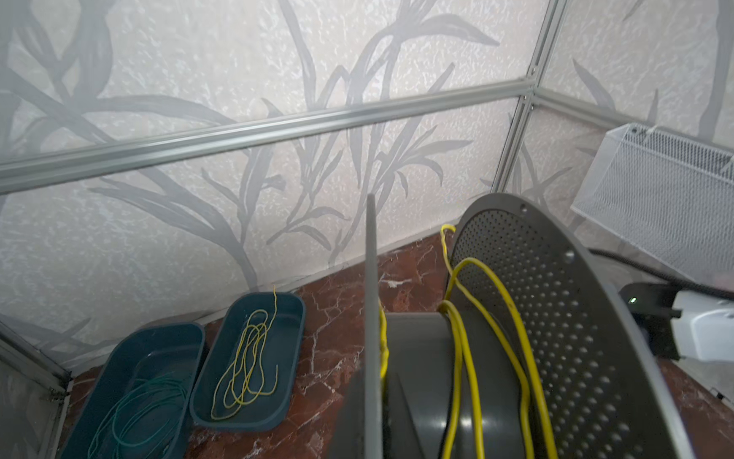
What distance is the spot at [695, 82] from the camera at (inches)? 19.7 in
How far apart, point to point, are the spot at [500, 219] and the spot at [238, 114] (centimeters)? 50.0 cm
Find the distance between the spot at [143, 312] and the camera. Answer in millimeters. 624 mm
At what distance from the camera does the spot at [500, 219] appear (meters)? 0.132 m
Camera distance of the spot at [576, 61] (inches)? 26.0 in
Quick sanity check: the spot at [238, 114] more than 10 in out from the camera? Yep
